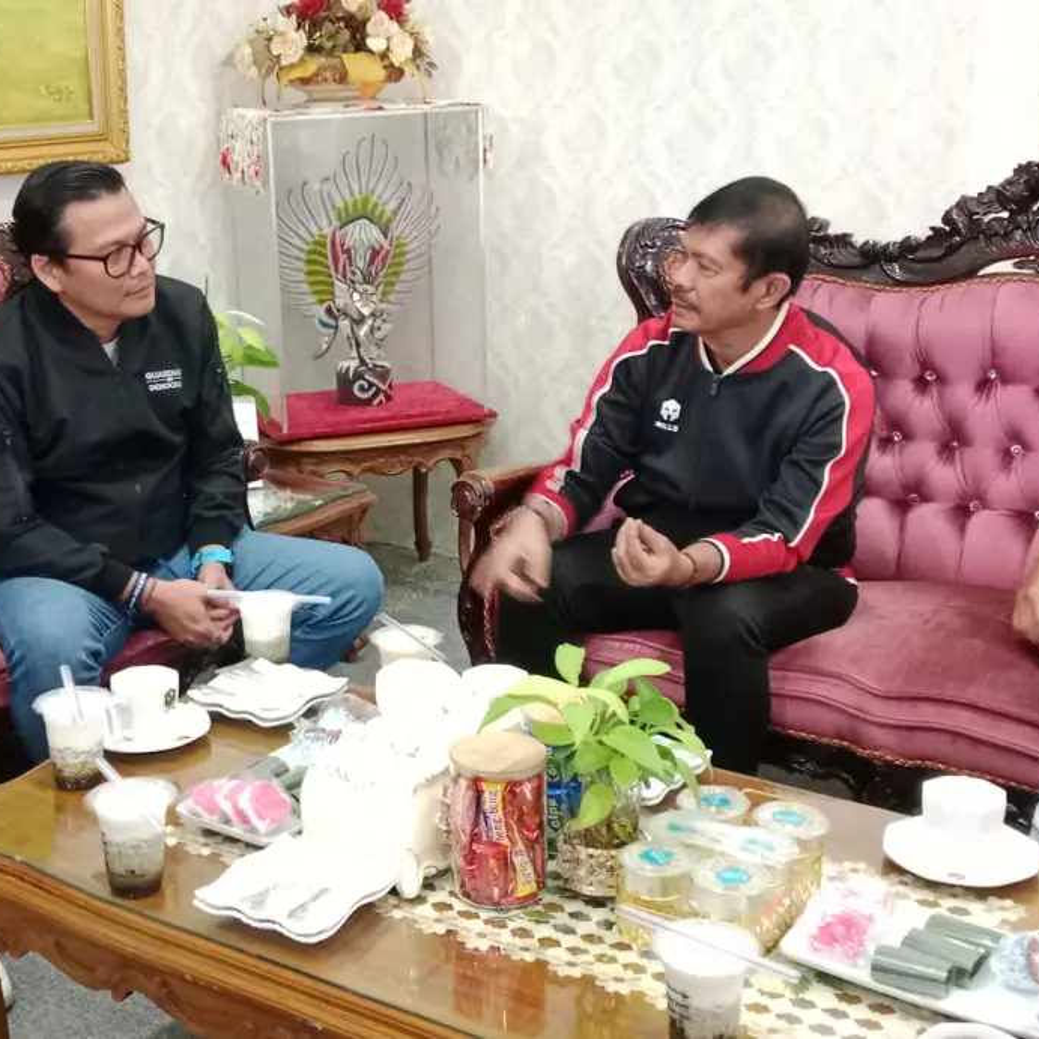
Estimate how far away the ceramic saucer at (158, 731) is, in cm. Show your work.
Edges: (111, 753), (203, 708)
True size ≈ 12.9 cm
Size in the image = √((203 − 111)² + (753 − 708)²) = 102 px
Focal length ≈ 1520 px
Depth = focal length × true size ÷ size in the image = 1520 × 12.9 ÷ 102 = 192.2 cm
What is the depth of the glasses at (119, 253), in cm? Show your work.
Edges: (67, 259), (158, 220)
True size ≈ 15.4 cm
Size in the image = √((158 − 67)² + (259 − 220)²) = 99 px
Depth = focal length × true size ÷ size in the image = 1520 × 15.4 ÷ 99 = 236.4 cm
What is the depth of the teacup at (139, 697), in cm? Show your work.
Edges: (109, 687), (179, 687)
True size ≈ 8.8 cm
Size in the image = 179 − 109 = 70 px
Depth = focal length × true size ÷ size in the image = 1520 × 8.8 ÷ 70 = 191.1 cm
